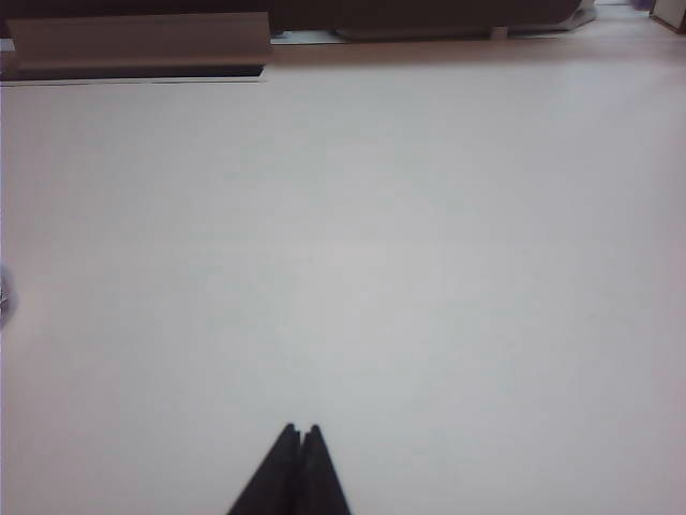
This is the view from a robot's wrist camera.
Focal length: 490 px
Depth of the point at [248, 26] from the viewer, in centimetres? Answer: 65.2 centimetres
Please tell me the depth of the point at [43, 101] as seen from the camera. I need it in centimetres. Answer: 57.7 centimetres
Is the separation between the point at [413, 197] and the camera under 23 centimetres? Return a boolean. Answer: False
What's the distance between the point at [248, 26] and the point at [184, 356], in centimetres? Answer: 53.2 centimetres
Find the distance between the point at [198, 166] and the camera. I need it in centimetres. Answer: 43.0 centimetres
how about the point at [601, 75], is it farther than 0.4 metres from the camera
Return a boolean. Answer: True
